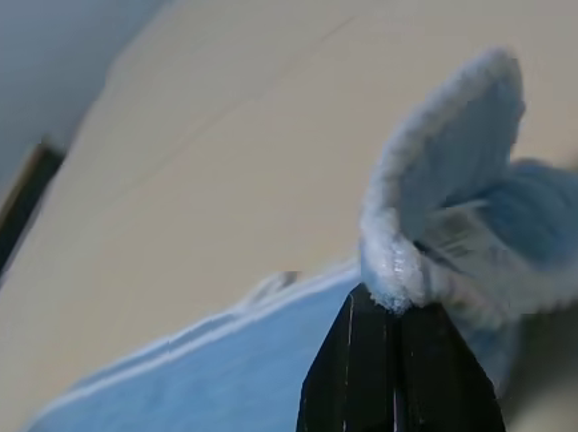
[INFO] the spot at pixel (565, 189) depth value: 16.3 cm.
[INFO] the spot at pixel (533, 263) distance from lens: 15.1 cm.
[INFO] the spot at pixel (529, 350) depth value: 16.8 cm.
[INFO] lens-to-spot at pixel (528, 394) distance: 16.3 cm.
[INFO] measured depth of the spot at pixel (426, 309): 10.6 cm.
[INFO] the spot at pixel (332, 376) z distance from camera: 9.1 cm.
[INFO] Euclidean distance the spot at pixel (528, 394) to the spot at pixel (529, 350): 1.5 cm.
